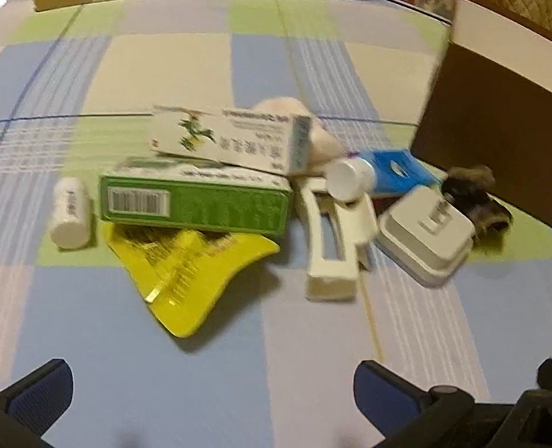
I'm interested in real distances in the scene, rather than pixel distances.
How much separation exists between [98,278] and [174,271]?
5.5 centimetres

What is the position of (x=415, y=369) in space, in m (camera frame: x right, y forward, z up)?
(0.089, 0.249, -0.088)

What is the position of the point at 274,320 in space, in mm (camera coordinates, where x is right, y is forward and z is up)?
(-1, 258, -58)

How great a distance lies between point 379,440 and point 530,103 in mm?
279

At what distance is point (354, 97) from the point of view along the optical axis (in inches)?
17.49

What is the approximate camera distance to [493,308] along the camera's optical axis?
0.290 meters

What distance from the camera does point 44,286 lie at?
0.811 ft

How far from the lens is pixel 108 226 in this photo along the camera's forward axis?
11.02 inches

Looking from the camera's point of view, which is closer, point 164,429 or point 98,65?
point 164,429

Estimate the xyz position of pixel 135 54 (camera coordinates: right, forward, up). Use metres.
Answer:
(-0.154, 0.450, 0.198)

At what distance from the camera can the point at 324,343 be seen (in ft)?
0.829

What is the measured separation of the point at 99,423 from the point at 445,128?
0.348 m

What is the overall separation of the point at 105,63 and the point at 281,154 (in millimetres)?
284

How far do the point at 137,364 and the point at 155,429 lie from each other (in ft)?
0.130

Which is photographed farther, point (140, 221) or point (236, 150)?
point (236, 150)

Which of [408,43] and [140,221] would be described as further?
[408,43]

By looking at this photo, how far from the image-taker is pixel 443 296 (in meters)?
0.290

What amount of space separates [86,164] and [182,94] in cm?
12.6

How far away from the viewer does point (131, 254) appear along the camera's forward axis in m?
0.266

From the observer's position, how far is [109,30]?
485 mm

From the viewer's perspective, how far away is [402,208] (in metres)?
0.299

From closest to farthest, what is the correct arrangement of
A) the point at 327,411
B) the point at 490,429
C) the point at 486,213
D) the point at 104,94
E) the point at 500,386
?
the point at 490,429, the point at 327,411, the point at 500,386, the point at 486,213, the point at 104,94

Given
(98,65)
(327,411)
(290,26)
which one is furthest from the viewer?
(290,26)
